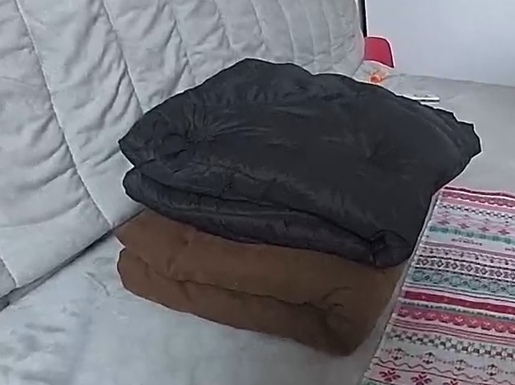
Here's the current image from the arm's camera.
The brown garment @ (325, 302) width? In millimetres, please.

About 82 millimetres

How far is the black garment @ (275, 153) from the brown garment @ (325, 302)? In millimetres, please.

About 141 millimetres

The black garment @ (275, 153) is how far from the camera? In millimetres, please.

About 447 millimetres

